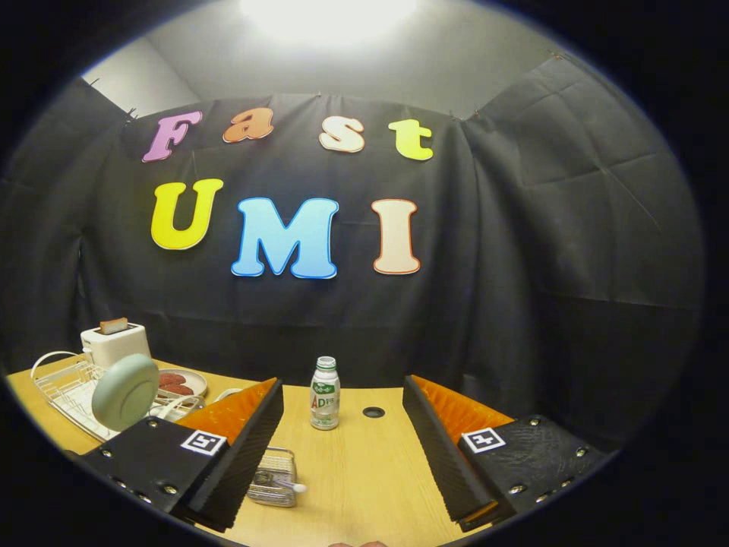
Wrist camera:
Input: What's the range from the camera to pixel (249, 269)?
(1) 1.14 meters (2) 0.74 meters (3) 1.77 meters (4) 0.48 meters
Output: 2
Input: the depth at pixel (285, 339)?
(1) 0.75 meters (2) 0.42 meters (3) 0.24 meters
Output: 1
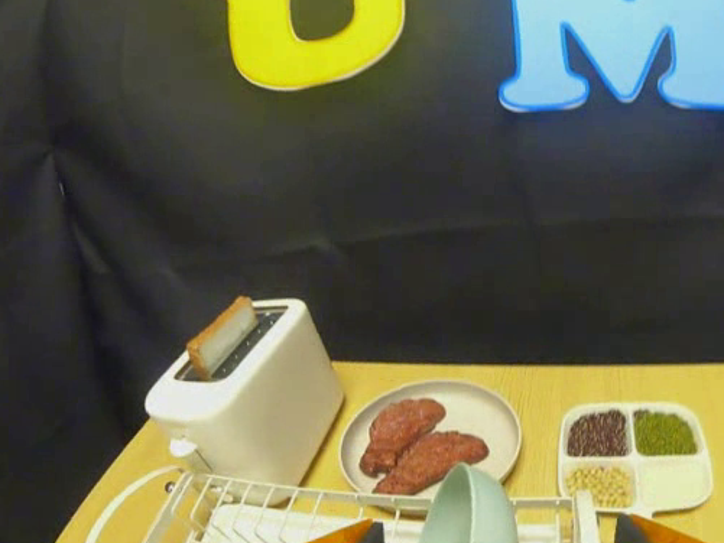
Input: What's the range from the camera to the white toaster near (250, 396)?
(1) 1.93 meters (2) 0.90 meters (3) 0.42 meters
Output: 3
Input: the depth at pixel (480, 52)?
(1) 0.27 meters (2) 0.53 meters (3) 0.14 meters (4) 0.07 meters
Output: 2
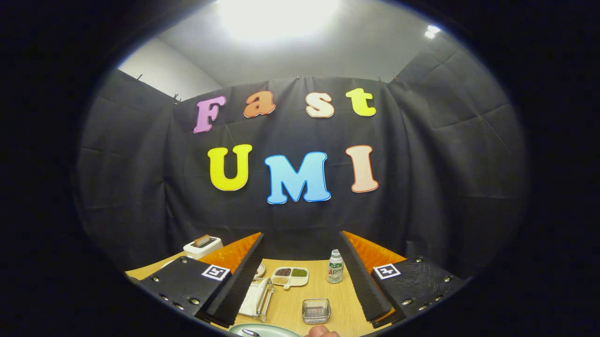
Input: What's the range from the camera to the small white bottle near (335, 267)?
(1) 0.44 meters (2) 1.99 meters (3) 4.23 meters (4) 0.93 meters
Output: 1
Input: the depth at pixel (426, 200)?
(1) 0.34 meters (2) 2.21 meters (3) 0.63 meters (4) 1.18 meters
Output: 3
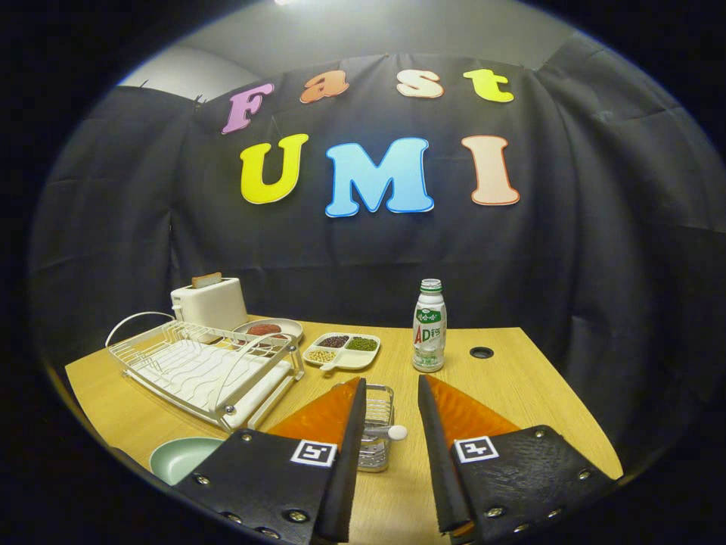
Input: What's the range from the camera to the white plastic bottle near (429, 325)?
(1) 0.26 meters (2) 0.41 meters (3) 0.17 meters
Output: 2
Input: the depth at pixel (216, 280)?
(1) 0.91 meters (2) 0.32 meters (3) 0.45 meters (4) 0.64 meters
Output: 4
